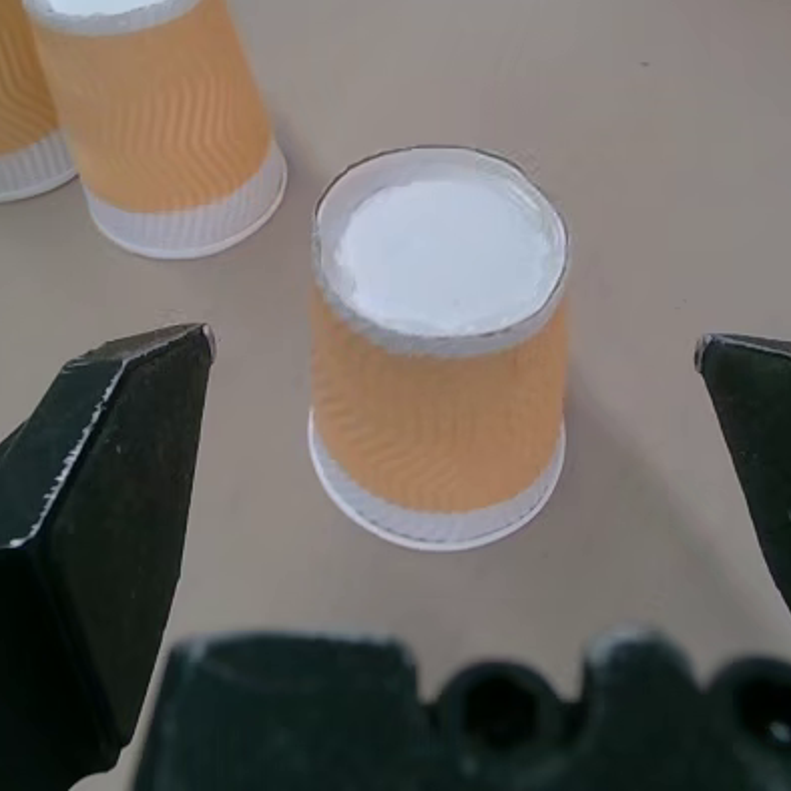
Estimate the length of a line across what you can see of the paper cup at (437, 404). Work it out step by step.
True size ≈ 10.0 cm
Opposite edges: (435, 549), (443, 147)
Apparent size = √((443 - 435)² + (549 - 147)²) = 402 px
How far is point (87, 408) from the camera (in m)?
0.070
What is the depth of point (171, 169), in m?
0.253
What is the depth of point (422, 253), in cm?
15.5
